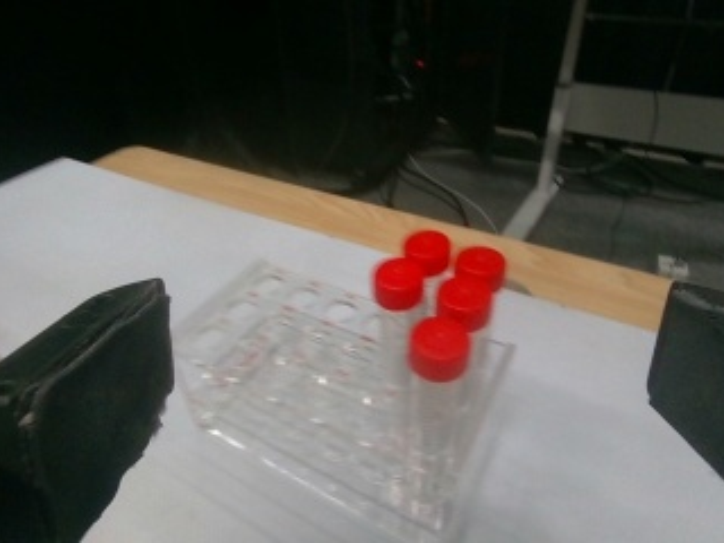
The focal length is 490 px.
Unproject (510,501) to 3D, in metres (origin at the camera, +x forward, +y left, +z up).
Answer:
(0.246, -0.074, -0.115)

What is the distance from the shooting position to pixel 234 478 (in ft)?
0.857

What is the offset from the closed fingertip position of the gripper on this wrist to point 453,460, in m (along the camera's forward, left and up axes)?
(0.075, -0.027, -0.066)

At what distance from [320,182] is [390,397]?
1540 mm

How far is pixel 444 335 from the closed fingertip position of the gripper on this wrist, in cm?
5.4

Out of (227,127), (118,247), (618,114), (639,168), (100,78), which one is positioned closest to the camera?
(118,247)

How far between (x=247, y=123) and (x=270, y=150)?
0.112 metres

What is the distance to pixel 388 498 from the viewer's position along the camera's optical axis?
0.248 metres

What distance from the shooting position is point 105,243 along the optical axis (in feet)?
1.478

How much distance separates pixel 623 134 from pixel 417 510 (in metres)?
1.559

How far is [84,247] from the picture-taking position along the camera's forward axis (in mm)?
445

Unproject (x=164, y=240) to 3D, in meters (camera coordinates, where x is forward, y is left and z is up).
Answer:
(0.449, 0.182, 0.028)

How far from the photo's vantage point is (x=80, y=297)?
0.388 meters

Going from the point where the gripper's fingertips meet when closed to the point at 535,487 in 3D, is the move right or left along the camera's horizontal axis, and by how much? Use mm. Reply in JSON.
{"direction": "right", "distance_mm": 80}

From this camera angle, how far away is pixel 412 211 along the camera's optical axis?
5.547 feet

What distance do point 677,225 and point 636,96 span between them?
43.1 cm

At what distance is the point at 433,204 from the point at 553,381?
1.453 m

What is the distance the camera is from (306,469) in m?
0.263

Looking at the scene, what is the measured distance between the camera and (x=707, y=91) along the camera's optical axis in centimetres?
159.3

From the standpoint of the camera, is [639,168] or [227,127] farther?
[639,168]

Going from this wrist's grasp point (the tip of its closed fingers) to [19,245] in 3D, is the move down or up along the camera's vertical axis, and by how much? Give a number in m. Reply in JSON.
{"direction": "up", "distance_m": 0.031}

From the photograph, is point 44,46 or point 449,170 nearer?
point 44,46

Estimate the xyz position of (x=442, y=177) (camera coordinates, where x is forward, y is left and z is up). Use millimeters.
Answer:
(1876, -305, 358)

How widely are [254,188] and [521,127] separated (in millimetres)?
1804

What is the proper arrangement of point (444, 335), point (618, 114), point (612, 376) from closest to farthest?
1. point (444, 335)
2. point (612, 376)
3. point (618, 114)

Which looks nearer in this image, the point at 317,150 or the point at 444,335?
the point at 444,335

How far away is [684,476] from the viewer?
25.2 cm
